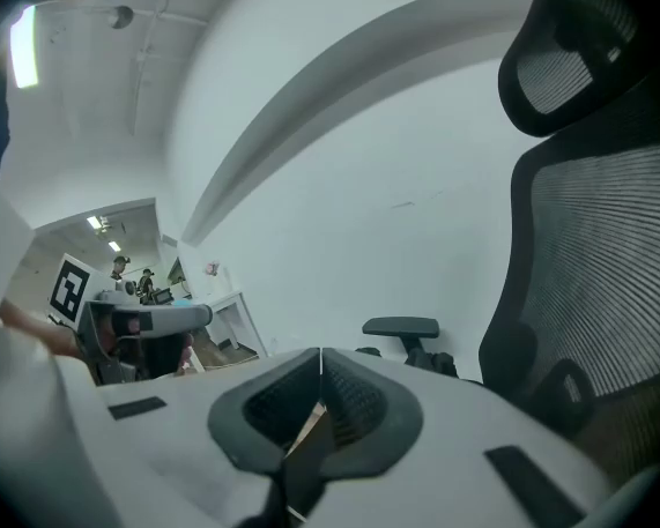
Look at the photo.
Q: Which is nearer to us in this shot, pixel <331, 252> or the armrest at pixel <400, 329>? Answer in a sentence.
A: That's the armrest at pixel <400, 329>.
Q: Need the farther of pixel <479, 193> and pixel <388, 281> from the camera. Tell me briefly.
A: Pixel <388, 281>, by depth.
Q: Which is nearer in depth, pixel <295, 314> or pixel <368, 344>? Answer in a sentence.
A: Pixel <368, 344> is in front.
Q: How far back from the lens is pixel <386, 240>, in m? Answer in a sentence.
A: It's about 0.543 m away.
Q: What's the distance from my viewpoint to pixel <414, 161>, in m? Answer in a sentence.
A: The camera is 0.421 m from pixel <414, 161>.
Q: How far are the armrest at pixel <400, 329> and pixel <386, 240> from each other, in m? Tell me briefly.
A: Best guess: 0.276 m.
